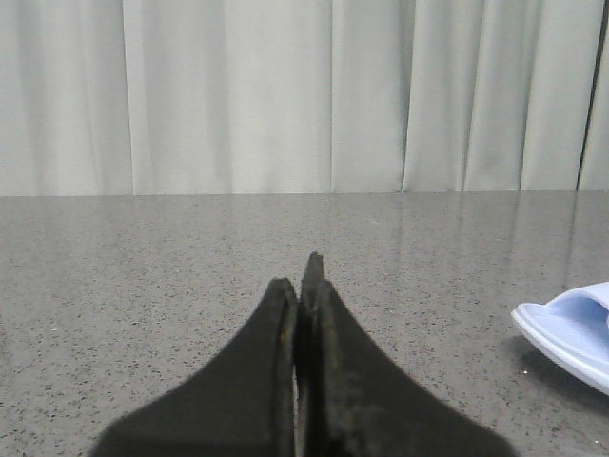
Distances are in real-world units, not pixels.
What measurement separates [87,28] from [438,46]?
1.669 ft

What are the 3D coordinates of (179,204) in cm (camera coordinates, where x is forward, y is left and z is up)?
(69.4, 18.7, 0.5)

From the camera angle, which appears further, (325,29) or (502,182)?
(502,182)

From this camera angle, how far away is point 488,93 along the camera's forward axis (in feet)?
2.397

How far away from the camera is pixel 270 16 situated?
0.679 metres

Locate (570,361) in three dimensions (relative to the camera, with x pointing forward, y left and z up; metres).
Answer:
(0.259, -0.146, -0.085)

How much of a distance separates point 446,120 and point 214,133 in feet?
1.192

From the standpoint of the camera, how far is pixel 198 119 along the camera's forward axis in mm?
717

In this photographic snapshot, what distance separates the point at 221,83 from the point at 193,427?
0.690 meters

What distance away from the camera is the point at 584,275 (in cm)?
44.1

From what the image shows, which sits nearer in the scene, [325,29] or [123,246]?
[123,246]

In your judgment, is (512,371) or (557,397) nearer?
(557,397)

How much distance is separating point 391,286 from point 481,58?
0.457m

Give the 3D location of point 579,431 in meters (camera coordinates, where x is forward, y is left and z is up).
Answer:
(0.244, -0.143, -0.117)

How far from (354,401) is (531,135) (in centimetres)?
79.2

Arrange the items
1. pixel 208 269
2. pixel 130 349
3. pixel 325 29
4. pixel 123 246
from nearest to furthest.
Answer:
pixel 130 349 < pixel 208 269 < pixel 123 246 < pixel 325 29

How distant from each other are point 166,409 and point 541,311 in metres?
0.312

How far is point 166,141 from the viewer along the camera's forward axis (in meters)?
0.724

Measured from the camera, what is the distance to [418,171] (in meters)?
0.755

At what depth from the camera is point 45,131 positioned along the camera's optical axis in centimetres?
70.8

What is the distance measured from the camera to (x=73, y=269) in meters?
0.456

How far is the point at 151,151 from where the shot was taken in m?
0.727

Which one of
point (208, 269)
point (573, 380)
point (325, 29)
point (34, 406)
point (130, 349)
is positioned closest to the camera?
point (34, 406)
